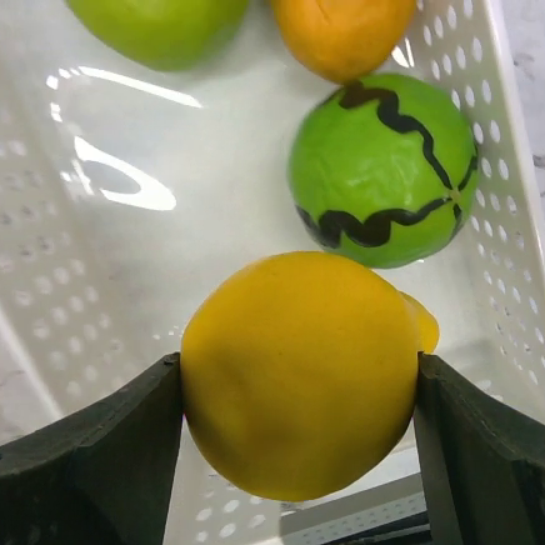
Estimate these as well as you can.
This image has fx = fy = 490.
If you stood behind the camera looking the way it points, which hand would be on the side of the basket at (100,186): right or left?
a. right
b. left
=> b. left
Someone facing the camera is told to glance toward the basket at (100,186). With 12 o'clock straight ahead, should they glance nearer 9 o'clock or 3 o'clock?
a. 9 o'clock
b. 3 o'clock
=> b. 3 o'clock
